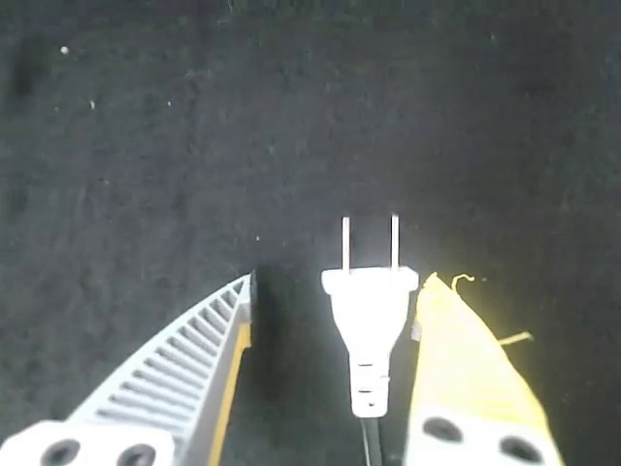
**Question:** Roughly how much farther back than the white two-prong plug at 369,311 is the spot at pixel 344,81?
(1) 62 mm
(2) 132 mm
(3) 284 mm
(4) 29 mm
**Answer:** 4

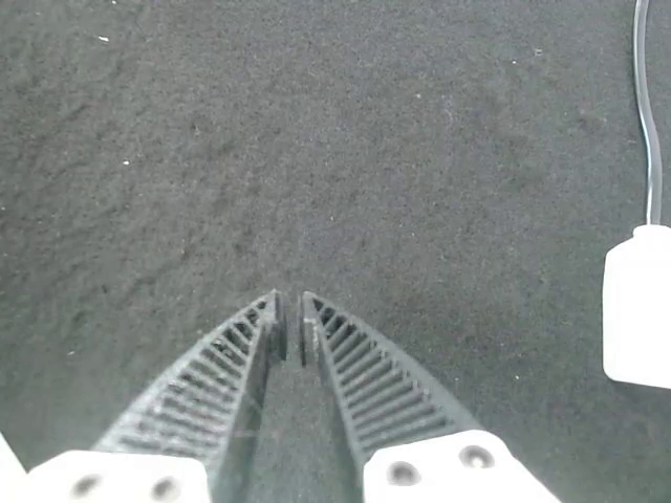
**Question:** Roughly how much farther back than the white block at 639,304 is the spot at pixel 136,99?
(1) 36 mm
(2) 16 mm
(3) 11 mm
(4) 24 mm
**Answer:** 1

